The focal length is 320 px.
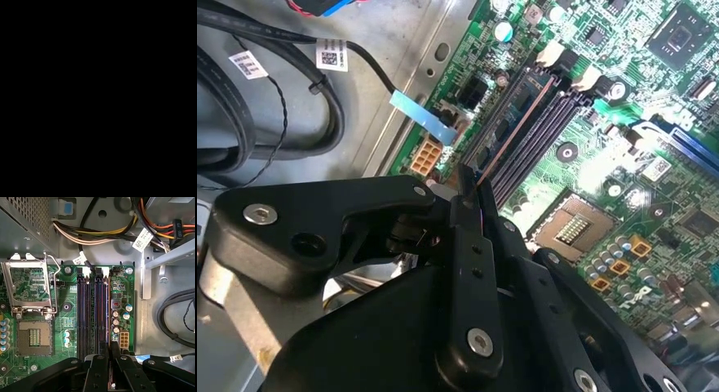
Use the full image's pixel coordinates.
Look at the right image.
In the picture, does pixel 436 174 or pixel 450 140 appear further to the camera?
pixel 436 174

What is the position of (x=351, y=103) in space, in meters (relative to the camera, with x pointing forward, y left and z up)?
(0.181, 0.060, 0.052)

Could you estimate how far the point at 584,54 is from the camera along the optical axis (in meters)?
0.155

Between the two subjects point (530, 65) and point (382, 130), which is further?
point (382, 130)

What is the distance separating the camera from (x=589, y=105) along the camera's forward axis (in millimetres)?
153

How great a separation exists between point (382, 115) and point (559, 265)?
0.415 ft

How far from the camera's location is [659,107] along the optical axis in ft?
0.550

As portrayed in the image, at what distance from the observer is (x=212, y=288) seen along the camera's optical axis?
0.070 meters

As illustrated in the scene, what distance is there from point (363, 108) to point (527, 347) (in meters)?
0.154

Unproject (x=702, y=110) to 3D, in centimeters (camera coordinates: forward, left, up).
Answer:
(16.9, -12.9, 4.5)

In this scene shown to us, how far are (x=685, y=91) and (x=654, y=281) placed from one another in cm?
13.5

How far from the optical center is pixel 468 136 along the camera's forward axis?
172 millimetres

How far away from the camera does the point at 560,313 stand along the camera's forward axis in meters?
0.081

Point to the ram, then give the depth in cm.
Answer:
(517, 123), 16.7 cm

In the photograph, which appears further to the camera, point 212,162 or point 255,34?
point 212,162

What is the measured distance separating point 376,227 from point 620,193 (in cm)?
15.4

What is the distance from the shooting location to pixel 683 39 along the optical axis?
0.498ft

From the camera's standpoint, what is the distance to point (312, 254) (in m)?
0.069
